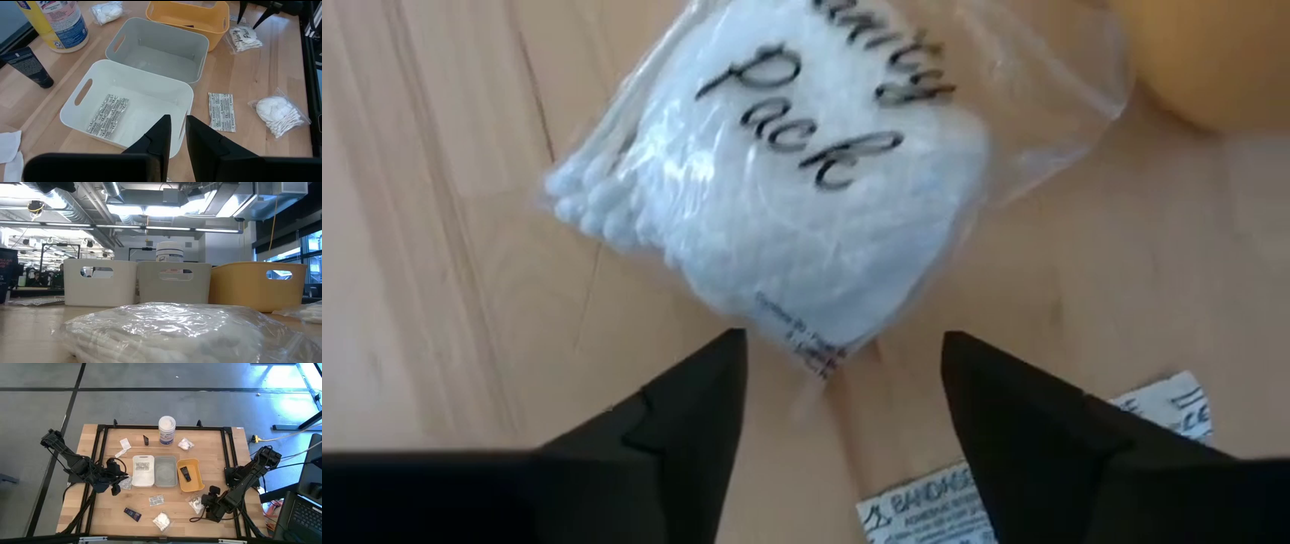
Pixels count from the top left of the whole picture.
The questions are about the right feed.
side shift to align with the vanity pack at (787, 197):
0.013 m left
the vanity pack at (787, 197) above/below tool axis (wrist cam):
0.036 m up
